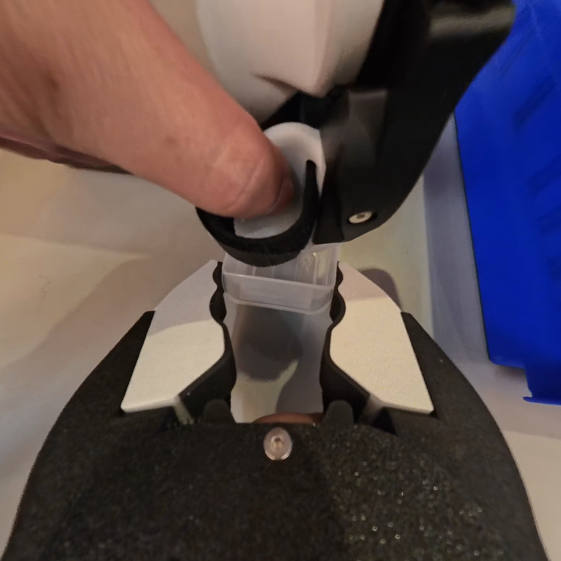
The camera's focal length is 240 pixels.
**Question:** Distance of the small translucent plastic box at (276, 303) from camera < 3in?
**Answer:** No

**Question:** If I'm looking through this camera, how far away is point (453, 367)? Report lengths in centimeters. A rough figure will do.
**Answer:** Approximately 7cm

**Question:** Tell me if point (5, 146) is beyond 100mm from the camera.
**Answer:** No

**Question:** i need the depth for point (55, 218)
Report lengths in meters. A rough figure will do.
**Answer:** Approximately 0.19m

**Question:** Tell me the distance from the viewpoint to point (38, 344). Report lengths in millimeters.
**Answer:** Approximately 159mm

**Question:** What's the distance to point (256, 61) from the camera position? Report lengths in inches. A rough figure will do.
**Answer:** Approximately 2in

